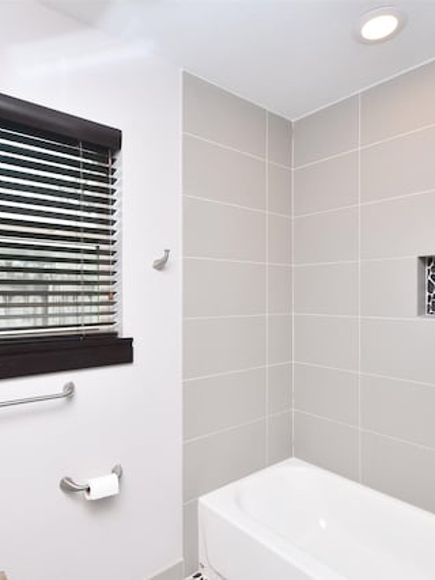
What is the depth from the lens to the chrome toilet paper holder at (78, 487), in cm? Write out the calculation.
Opposite edges: (59, 487), (122, 473)
Physical size across the view ≈ 23.7 cm
Size in the image = √((122 − 59)² + (487 − 473)²) = 65 px
Focal length ≈ 380 px
Depth = focal length × physical size ÷ size in the image = 380 × 23.7 ÷ 65 = 138.6 cm
